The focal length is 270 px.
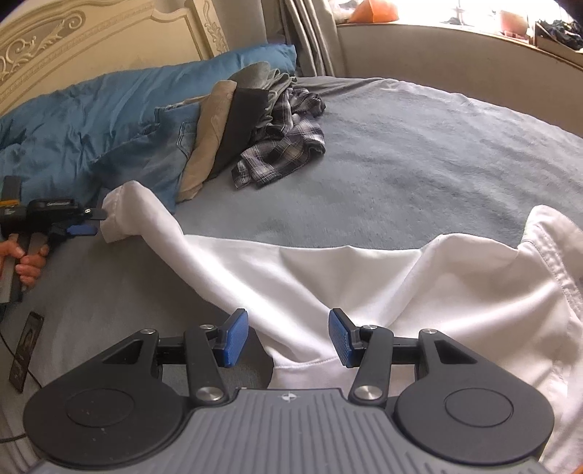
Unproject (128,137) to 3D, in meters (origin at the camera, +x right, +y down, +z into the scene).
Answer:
(-0.359, -0.248, 0.492)

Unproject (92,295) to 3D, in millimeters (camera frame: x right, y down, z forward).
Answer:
(-285, 66, 314)

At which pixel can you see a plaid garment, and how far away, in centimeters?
(284, 146), 40.2 centimeters

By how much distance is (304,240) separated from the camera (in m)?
0.283

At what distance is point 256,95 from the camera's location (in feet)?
1.355

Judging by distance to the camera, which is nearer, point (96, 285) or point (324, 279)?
point (324, 279)

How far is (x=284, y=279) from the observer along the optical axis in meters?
0.201

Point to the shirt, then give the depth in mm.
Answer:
(419,288), 183 mm

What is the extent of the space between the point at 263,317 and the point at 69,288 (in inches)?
15.18

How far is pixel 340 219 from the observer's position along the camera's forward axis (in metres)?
0.291

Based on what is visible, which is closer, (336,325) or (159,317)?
(336,325)

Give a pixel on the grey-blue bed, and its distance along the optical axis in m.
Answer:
(419, 146), 0.350 m

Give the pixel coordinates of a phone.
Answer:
(26, 350)

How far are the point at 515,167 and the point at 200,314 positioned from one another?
0.447m

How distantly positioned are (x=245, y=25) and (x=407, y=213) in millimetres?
1340

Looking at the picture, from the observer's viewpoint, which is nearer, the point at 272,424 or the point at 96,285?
the point at 272,424

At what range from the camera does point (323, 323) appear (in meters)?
0.182

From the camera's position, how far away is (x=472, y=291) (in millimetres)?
185

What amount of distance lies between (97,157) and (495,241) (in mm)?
679

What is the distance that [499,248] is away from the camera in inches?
7.07

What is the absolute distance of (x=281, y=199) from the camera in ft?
1.123
